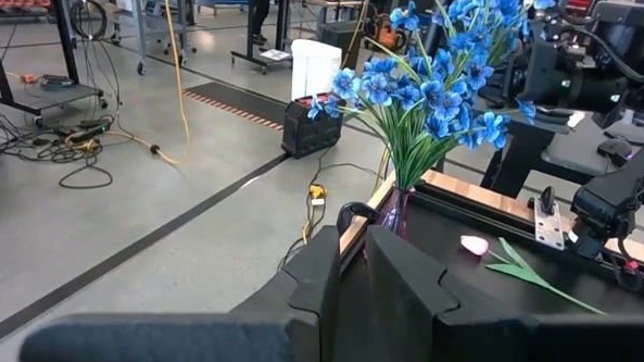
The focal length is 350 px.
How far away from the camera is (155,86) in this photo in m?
3.462

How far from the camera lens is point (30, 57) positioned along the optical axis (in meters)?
3.503

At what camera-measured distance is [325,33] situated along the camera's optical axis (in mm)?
4298

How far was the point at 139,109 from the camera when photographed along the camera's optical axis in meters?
2.988

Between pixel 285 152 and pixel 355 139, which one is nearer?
pixel 285 152

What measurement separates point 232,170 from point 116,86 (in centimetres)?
182.6

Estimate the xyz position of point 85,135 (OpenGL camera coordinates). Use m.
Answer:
(-1.666, 0.321, -2.451)

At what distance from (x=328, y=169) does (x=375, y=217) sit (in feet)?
6.196

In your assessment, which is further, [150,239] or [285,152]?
[285,152]

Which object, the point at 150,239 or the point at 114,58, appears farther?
the point at 114,58

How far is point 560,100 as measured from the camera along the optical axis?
42.9cm

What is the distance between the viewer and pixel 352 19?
506.2 centimetres

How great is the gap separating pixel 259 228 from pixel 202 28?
187.07 inches

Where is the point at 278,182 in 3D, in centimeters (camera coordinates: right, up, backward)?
(-28.7, -0.7, -232.1)

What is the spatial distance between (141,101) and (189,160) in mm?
1150

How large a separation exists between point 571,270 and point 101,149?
2.641m

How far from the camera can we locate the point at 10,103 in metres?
2.468

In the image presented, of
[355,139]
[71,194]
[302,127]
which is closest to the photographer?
[71,194]

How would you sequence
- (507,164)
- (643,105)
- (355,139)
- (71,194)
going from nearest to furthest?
(643,105) < (507,164) < (71,194) < (355,139)

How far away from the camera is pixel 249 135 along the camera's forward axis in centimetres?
284.2

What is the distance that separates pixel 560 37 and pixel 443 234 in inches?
15.24

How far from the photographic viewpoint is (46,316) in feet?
4.323

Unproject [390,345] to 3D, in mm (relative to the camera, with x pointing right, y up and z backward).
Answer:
(16, -38, -82)
